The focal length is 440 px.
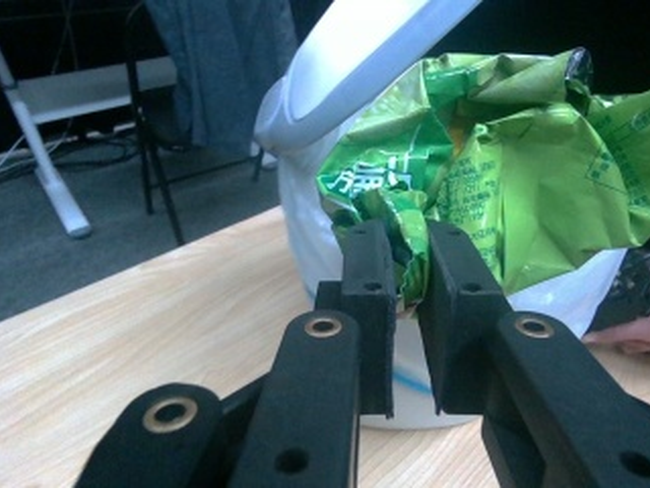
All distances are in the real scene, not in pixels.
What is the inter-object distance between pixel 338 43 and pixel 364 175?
0.147m

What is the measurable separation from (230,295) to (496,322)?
452mm

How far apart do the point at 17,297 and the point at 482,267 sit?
1579 millimetres

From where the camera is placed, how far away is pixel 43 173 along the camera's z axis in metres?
1.708

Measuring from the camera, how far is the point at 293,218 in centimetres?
25.0

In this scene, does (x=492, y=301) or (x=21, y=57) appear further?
(x=21, y=57)

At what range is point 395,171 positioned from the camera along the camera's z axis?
112 mm

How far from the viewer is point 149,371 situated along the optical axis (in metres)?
0.428

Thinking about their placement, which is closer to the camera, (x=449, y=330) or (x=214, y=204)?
(x=449, y=330)

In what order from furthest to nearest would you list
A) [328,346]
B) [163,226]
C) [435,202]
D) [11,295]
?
[163,226] > [11,295] > [435,202] > [328,346]

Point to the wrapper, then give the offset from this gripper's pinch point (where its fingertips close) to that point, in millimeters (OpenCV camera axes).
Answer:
[498, 171], offset (29, -28, 6)

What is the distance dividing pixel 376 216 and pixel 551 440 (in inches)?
2.66

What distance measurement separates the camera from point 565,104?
117 millimetres

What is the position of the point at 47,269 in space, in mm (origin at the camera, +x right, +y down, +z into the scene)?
(-861, 80, 1444)

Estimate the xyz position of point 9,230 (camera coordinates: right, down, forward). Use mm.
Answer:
(-1072, -45, 1589)

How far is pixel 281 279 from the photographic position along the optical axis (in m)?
0.523

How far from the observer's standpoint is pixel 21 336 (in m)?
0.460

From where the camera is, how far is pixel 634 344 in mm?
403
